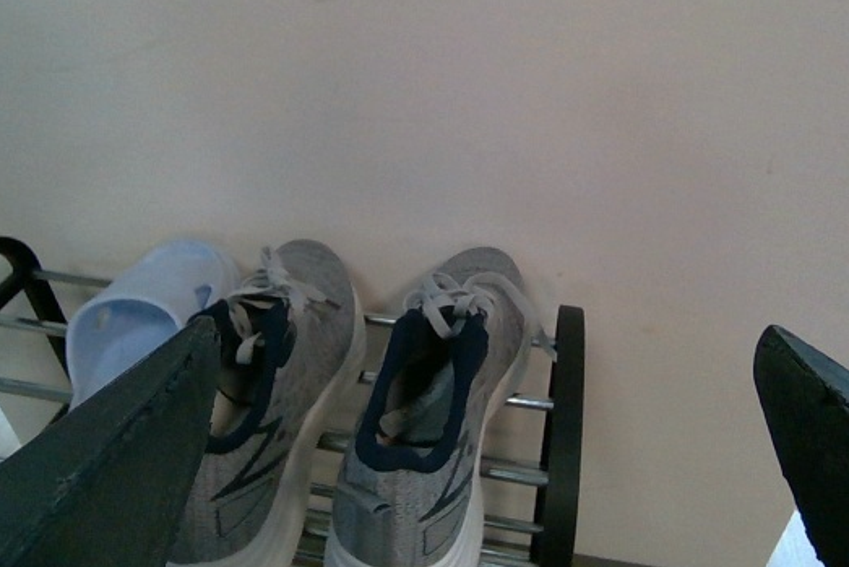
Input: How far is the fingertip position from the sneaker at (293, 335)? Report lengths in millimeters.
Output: The gap from the gripper tips to the sneaker at (293, 335) is around 308 mm.
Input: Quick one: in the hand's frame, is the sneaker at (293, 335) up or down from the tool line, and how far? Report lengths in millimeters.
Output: In the gripper's own frame, the vertical correction needed to align with the sneaker at (293, 335) is 197 mm down.
